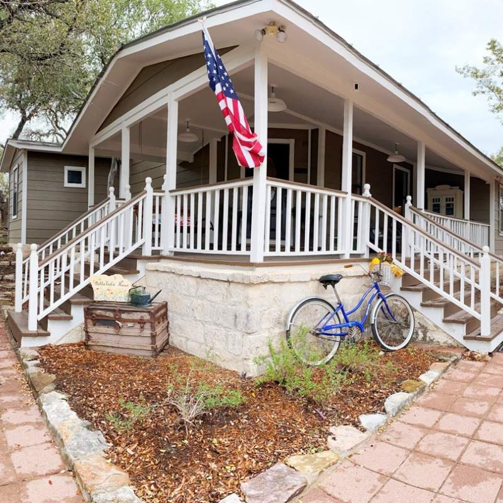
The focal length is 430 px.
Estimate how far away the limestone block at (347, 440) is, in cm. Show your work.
Edges: (327, 436), (368, 436)
Physical size: about 25.8 cm
Size in pixels = 368 - 327 = 41 px
Depth = focal length * physical size / size in pixels = 430 * 25.8 / 41 = 270.6 cm
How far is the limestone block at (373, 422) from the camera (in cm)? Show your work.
Edges: (359, 419), (387, 417)
Physical size: about 19.6 cm
Size in pixels = sqrt((387 - 359)^2 + (419 - 417)^2) = 28 px
Depth = focal length * physical size / size in pixels = 430 * 19.6 / 28 = 301.0 cm
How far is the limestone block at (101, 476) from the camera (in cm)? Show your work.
Edges: (73, 474), (127, 474)
Physical size: about 27.6 cm
Size in pixels = 127 - 73 = 54 px
Depth = focal length * physical size / size in pixels = 430 * 27.6 / 54 = 219.8 cm
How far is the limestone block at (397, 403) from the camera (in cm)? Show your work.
Edges: (387, 415), (412, 393)
Physical size: about 25.3 cm
Size in pixels = sqrt((412 - 387)^2 + (415 - 393)^2) = 33 px
Depth = focal length * physical size / size in pixels = 430 * 25.3 / 33 = 329.7 cm
